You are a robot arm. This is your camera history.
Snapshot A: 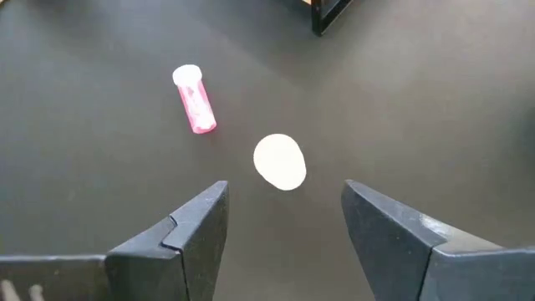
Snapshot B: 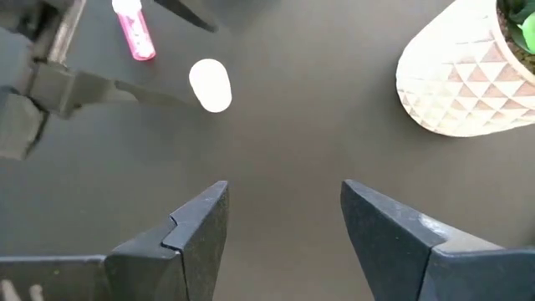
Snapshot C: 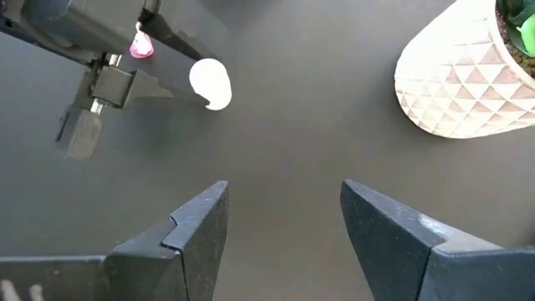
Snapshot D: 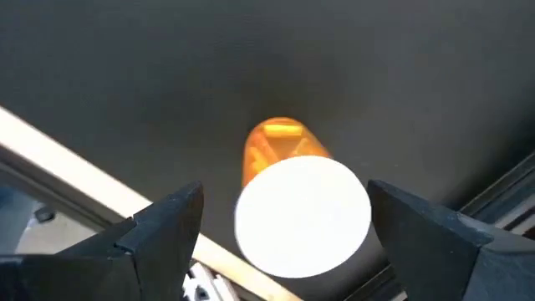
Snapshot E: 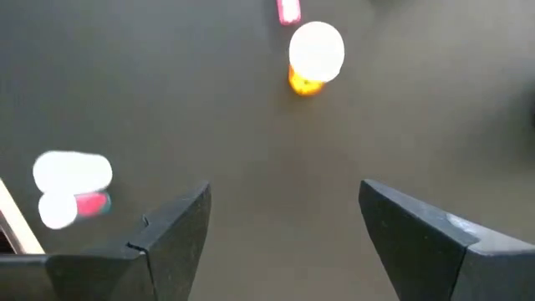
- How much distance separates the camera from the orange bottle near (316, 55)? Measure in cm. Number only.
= 22.2
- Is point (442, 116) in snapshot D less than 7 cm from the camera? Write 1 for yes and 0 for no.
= 0
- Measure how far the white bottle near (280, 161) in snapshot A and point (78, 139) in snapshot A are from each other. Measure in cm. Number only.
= 24.2
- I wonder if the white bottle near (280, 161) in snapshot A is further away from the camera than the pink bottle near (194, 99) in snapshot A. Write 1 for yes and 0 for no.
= 0
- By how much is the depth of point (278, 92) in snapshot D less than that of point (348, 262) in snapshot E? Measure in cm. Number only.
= 13.3
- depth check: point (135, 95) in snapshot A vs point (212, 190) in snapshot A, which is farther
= point (135, 95) in snapshot A
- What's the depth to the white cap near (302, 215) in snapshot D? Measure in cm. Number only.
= 9.8
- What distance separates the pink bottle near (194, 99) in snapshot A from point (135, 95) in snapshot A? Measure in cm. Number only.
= 8.5
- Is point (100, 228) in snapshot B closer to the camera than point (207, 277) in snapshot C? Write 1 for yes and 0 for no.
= 0
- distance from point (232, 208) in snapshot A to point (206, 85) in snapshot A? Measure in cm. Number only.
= 12.8
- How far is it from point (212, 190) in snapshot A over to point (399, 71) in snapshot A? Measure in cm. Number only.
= 21.9
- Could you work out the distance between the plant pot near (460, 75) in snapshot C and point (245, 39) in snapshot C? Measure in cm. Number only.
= 20.9
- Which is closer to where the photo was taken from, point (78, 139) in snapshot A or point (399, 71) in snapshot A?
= point (399, 71) in snapshot A
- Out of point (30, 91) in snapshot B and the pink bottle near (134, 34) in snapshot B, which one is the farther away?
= pink bottle near (134, 34) in snapshot B
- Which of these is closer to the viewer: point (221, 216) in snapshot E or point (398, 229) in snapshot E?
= point (398, 229) in snapshot E
